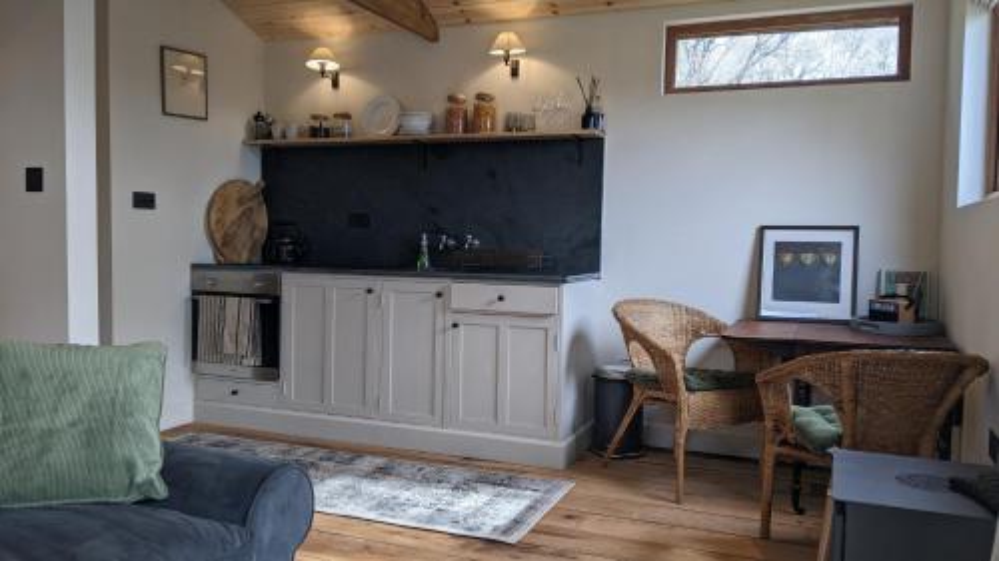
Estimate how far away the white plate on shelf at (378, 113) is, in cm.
505.9
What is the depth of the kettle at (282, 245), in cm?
531.6
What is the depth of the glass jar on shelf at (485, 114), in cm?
471.9
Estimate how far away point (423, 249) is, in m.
4.87
